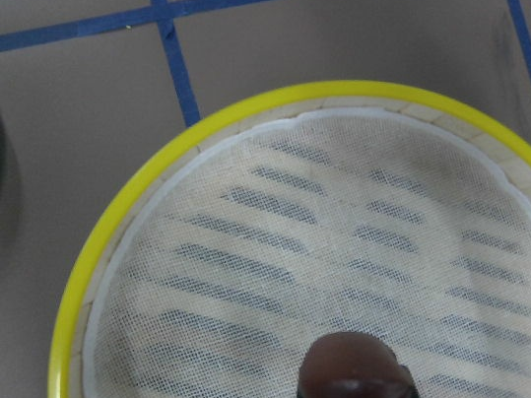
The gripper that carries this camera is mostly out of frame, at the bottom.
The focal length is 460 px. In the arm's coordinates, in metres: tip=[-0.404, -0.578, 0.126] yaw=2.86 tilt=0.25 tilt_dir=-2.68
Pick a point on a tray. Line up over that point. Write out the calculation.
Tray: at (78, 308)
Going straight down, the gripper lands at: (353, 394)
Error right in the image ≈ -0.095 m
Error up in the image ≈ 0.032 m
Image right, in the arm's axes = (cos(yaw), sin(yaw)) = (cos(2.86), sin(2.86)) = (-0.961, 0.278)
Image up, in the arm's axes = (-sin(yaw), cos(yaw)) = (-0.278, -0.961)
Move = error right × image right + error up × image up = -0.095 × (-0.961, 0.278) + 0.032 × (-0.278, -0.961) = (0.082, -0.057) m
Target = tip + move = (-0.404, -0.578) + (0.082, -0.057) = (-0.322, -0.635) m
Length of the move = √(0.082² + (-0.057)²) = 0.100 m
Lined up before moving (within 0.02 m)? 0.100 ≥ 0.02, so no
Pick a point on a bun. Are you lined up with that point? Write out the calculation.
Bun: at (354, 382)
Going straight down, the gripper lands at: (353, 394)
Error right in the image ≈ -0.008 m
Error up in the image ≈ 0.013 m
Image right, in the arm's axes = (cos(yaw), sin(yaw)) = (cos(2.86), sin(2.86)) = (-0.961, 0.278)
Image up, in the arm's axes = (-sin(yaw), cos(yaw)) = (-0.278, -0.961)
Move = error right × image right + error up × image up = -0.008 × (-0.961, 0.278) + 0.013 × (-0.278, -0.961) = (0.004, -0.015) m
Target = tip + move = (-0.404, -0.578) + (0.004, -0.015) = (-0.400, -0.593) m
Length of the move = √(0.004² + (-0.015)²) = 0.016 m
Lined up (within 0.02 m)? 0.016 < 0.02, so yes
